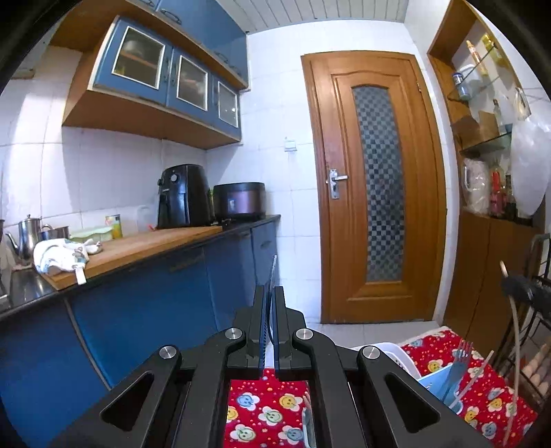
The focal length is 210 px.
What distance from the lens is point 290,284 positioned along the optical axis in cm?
145.6

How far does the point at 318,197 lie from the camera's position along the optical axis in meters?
1.265

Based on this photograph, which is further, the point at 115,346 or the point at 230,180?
the point at 230,180

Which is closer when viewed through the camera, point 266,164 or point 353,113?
point 353,113

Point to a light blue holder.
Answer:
[444, 386]

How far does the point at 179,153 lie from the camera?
3.887 feet

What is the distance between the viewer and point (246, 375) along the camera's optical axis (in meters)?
0.066

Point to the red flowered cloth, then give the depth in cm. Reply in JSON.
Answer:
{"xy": [269, 410], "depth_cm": 26.6}

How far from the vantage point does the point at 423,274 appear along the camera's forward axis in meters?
1.130

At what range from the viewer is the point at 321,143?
3.926ft

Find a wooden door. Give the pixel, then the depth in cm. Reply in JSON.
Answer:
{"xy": [375, 186], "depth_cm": 115.1}

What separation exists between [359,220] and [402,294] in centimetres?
59.2

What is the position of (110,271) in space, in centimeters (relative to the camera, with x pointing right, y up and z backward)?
(-31.4, -6.7, -32.5)

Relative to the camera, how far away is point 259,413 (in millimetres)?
260

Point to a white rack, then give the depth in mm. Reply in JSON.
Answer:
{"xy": [396, 355], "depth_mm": 268}

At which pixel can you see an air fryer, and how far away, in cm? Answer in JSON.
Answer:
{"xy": [183, 196], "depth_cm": 82.2}

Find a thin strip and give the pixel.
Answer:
(272, 276)

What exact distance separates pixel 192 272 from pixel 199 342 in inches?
9.41

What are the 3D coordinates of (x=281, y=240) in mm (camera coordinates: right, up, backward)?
(68, -24, -1413)

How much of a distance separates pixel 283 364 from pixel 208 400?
2.9 centimetres

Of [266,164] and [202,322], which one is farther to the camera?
[266,164]

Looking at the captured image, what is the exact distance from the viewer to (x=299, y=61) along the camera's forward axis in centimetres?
112.5

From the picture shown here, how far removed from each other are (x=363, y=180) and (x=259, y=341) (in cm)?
127.7
